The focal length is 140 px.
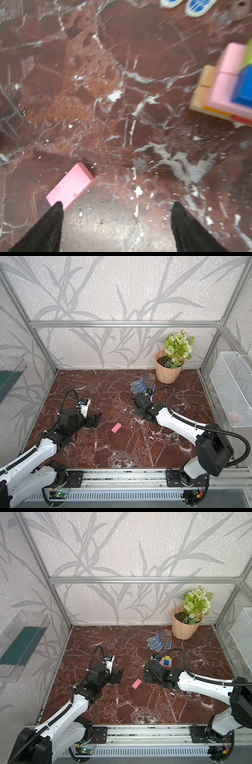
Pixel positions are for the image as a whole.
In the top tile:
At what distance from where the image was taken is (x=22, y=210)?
0.646 feet

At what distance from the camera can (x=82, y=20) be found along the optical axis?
9.14 inches

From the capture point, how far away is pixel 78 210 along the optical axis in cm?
18.7

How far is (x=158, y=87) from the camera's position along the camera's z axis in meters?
0.198

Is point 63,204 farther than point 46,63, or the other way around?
point 46,63

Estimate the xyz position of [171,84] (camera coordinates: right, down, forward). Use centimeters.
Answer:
(6.0, -5.2, 19.7)

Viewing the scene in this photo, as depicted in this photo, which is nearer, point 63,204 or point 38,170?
point 63,204

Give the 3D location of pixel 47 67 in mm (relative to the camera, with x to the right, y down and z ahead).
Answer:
(-131, -90, 228)

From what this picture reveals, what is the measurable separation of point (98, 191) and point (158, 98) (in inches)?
5.55

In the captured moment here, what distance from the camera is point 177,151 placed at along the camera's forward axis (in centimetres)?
18.3

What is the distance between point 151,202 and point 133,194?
24 millimetres

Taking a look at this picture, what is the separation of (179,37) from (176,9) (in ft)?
0.143

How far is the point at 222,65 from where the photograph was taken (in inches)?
5.84

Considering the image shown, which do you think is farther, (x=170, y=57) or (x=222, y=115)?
(x=170, y=57)

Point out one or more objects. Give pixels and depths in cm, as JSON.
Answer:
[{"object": "loose pink block", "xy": [70, 186], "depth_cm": 17.8}]

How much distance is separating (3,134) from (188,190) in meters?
0.286

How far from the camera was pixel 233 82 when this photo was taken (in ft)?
0.471

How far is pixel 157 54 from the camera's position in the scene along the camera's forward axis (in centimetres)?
20.6
